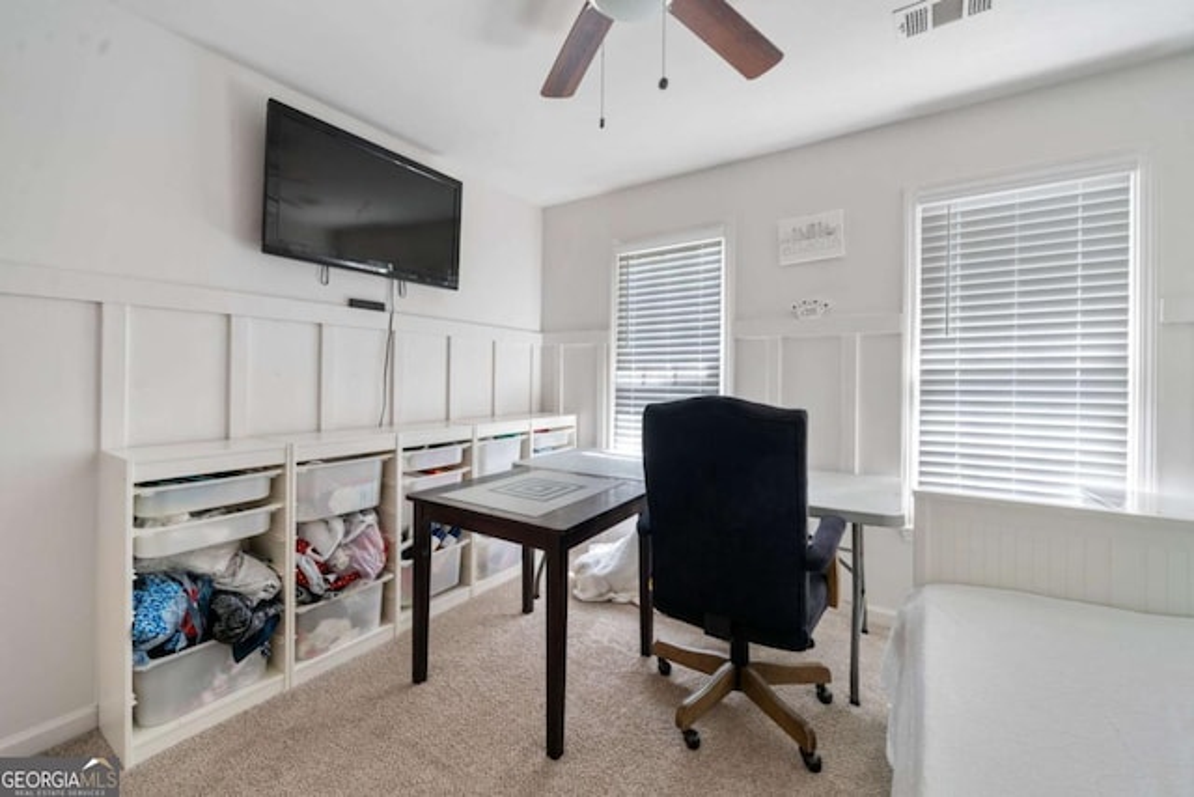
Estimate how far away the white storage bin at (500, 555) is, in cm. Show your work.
Edges: (475, 557), (521, 557)
Actual size ≈ 26.7 cm
Apparent size = 521 − 475 = 46 px
Focal length ≈ 490 px
Distance = focal length × actual size / apparent size = 490 × 26.7 / 46 = 284.4 cm
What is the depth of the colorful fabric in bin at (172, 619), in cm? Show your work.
Edges: (146, 573), (146, 664)
Actual size ≈ 29.9 cm
Apparent size = 664 − 573 = 91 px
Distance = focal length × actual size / apparent size = 490 × 29.9 / 91 = 161.0 cm
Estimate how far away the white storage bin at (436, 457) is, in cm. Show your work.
Edges: (402, 463), (463, 454)
Actual size ≈ 30.7 cm
Apparent size = √((463 − 402)² + (463 − 454)²) = 62 px
Distance = focal length × actual size / apparent size = 490 × 30.7 / 62 = 242.6 cm
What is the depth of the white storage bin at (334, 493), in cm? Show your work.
Edges: (296, 495), (382, 483)
Actual size ≈ 36.8 cm
Apparent size = √((382 − 296)² + (495 − 483)²) = 87 px
Distance = focal length × actual size / apparent size = 490 × 36.8 / 87 = 207.3 cm
